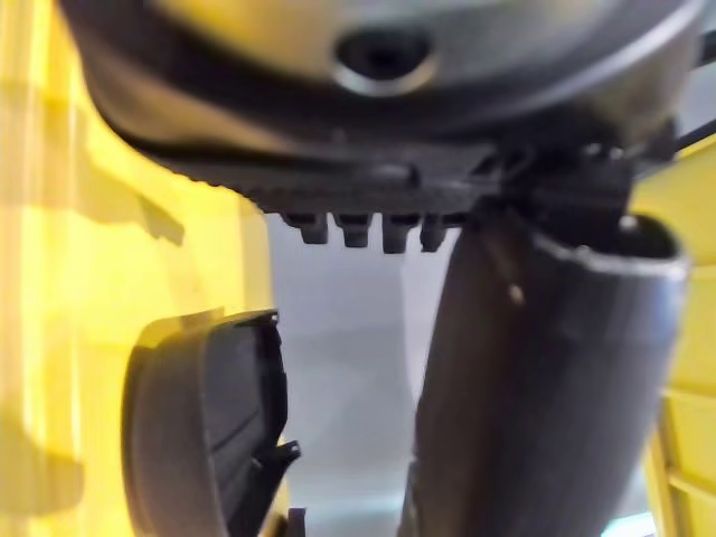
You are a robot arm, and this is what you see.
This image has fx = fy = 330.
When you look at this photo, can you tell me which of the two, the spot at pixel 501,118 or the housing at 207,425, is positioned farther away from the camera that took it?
The housing at 207,425
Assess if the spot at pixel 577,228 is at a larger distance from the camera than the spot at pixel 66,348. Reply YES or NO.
NO
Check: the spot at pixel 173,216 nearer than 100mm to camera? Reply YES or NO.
NO
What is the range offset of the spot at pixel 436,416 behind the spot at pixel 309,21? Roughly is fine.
About 23mm
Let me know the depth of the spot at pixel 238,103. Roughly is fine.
About 45mm
